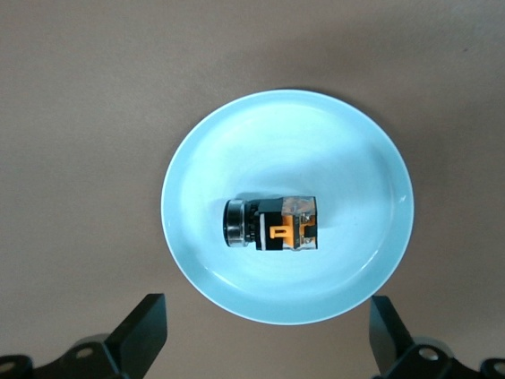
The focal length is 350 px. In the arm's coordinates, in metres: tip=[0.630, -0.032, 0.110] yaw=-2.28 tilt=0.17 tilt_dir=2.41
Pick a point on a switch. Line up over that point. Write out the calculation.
Switch: pixel (273, 224)
Going straight down, the gripper lands at: (274, 242)
Error right in the image ≈ -0.001 m
Error up in the image ≈ 0.014 m
Image right, in the arm's axes = (cos(yaw), sin(yaw)) = (cos(-2.28), sin(-2.28)) = (-0.651, -0.759)
Image up, in the arm's axes = (-sin(yaw), cos(yaw)) = (0.759, -0.651)
Move = error right × image right + error up × image up = -0.001 × (-0.651, -0.759) + 0.014 × (0.759, -0.651) = (0.011, -0.008) m
New position = tip + move = (0.630, -0.032) + (0.011, -0.008) = (0.641, -0.040) m
Distance to move = √(0.011² + (-0.008)²) = 0.014 m
Lined up before the move (within 0.02 m)? 0.014 < 0.02, so yes
